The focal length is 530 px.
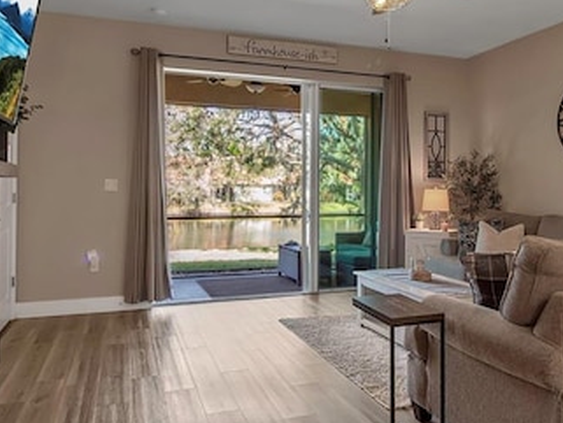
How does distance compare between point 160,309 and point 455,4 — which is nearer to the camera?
point 455,4

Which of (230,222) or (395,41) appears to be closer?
(395,41)

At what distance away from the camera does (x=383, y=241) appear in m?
6.10

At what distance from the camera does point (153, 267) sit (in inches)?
211

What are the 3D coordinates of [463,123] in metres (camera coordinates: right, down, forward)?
(2.33, -1.11, 6.47)

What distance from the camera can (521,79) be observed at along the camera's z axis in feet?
18.1

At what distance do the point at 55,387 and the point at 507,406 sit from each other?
261 cm

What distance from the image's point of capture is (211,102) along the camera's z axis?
7355 mm

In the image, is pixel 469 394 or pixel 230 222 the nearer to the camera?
pixel 469 394

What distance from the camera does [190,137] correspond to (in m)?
8.89

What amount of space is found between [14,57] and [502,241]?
4.02 metres

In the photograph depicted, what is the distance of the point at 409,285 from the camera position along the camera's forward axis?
4.03 m

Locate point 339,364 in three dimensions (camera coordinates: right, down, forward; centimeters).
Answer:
(41, 102, 361)

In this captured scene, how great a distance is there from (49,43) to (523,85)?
4.79m

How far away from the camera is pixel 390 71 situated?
618 centimetres

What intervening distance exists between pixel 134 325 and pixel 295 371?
188cm

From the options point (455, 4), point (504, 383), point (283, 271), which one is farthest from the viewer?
point (283, 271)

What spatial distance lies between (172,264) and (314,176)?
332cm

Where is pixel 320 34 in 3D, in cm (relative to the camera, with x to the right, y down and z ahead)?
(43, -188, 556)

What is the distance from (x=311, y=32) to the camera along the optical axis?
5.50 metres

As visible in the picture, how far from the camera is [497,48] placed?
5906mm

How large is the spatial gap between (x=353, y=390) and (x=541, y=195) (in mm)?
3366

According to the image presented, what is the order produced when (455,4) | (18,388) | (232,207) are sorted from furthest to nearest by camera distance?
(232,207) → (455,4) → (18,388)
